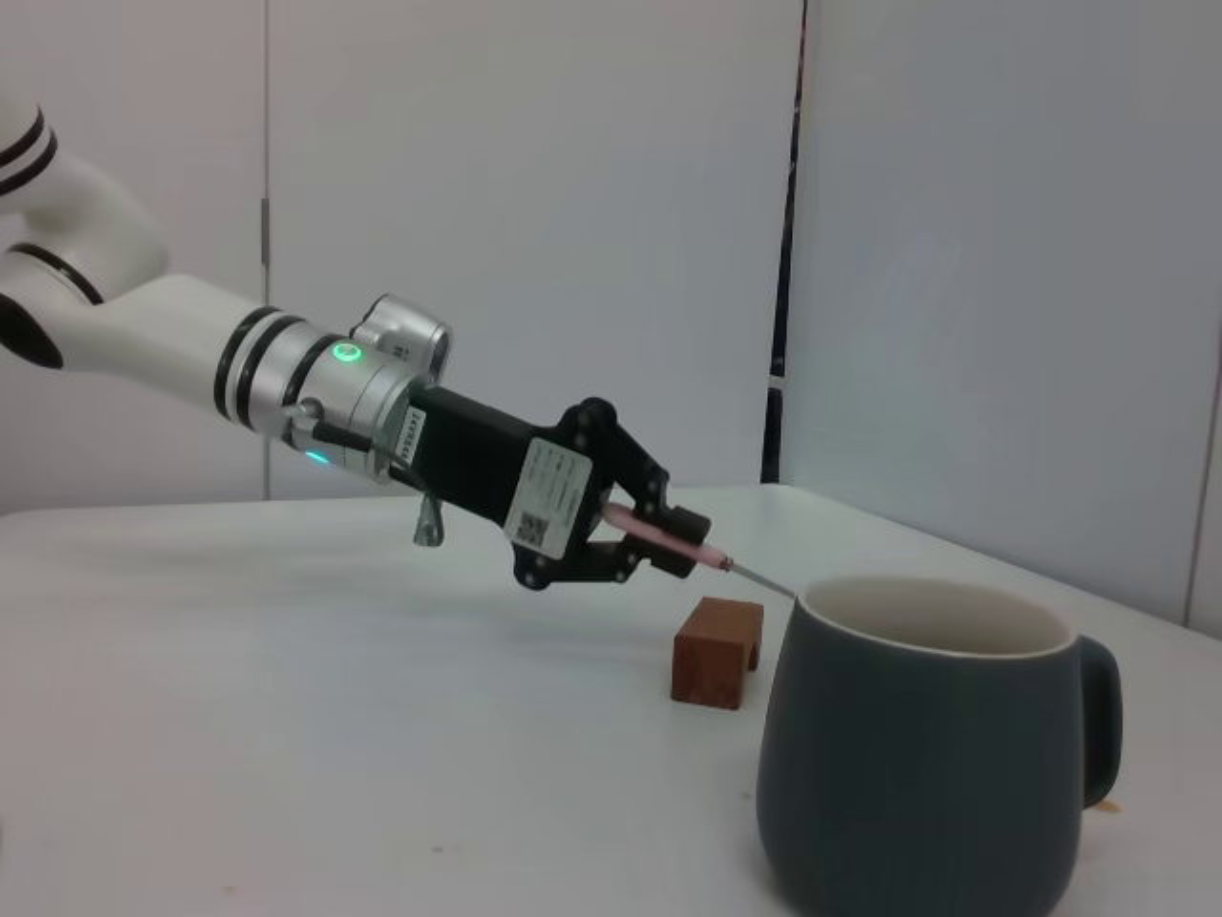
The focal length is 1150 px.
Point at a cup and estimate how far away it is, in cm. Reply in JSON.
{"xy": [940, 749], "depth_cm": 30.4}
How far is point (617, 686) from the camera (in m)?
0.509
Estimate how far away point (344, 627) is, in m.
0.565
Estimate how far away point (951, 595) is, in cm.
36.9
